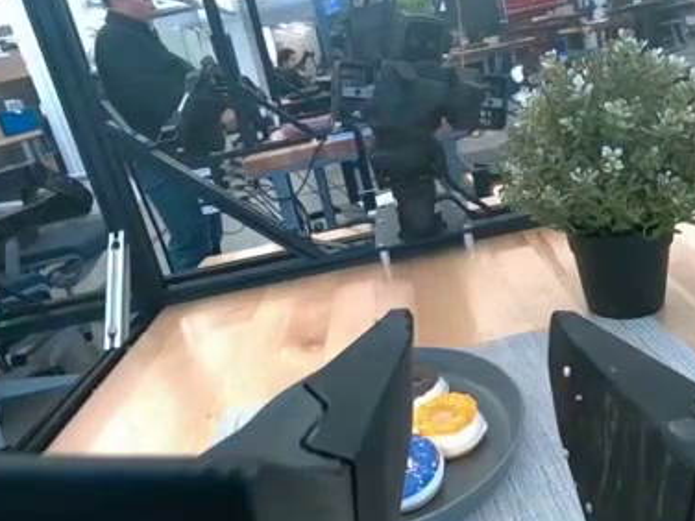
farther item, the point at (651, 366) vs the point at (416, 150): the point at (416, 150)
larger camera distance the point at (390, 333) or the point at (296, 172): the point at (296, 172)
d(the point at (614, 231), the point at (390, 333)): 0.399 meters
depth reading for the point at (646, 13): 4.181 meters
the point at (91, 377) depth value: 0.644 meters
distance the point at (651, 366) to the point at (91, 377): 0.648 meters
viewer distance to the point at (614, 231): 0.440 meters
